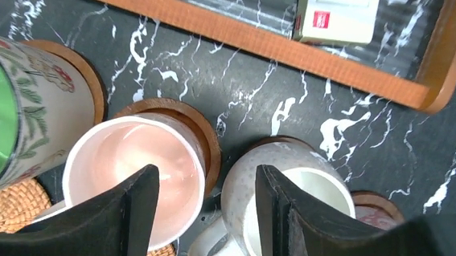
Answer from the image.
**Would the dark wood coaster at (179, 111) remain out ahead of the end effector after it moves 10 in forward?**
no

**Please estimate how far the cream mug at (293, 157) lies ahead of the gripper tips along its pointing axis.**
4.3 cm

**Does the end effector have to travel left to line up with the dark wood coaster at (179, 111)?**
yes

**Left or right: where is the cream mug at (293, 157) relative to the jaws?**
right

